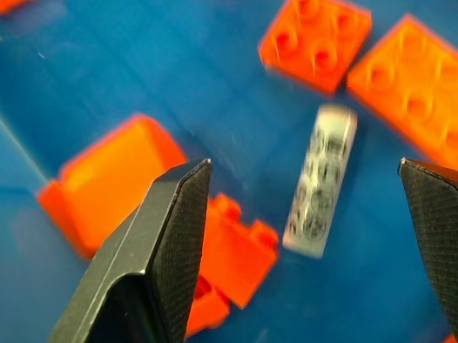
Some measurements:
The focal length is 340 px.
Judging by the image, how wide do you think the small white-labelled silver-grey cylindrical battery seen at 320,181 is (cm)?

1.4

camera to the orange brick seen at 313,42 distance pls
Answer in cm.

12.6

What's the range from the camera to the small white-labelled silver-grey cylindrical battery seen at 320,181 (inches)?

4.5

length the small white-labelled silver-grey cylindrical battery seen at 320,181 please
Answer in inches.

2.2

